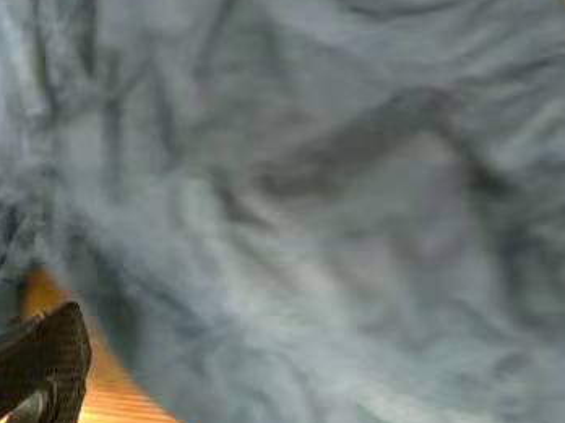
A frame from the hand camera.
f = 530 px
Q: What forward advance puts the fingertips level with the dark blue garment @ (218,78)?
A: 0.178 m
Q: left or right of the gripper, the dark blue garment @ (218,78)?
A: left
